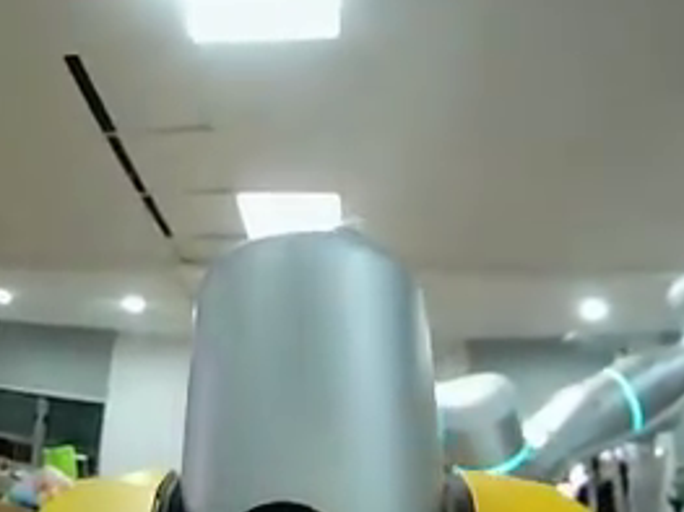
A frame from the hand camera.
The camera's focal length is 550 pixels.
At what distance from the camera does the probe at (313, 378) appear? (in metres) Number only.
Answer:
0.09
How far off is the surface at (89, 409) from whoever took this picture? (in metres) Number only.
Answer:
4.76
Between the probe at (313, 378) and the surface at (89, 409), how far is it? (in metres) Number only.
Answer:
5.46
